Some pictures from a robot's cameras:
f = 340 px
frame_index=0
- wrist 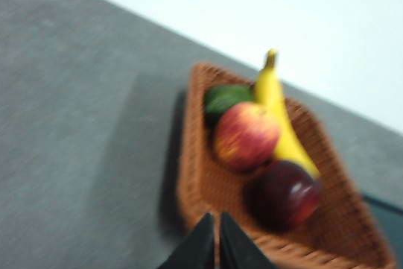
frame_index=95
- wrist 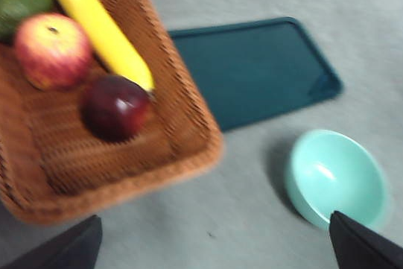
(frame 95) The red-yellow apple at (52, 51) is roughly 6.7cm across.
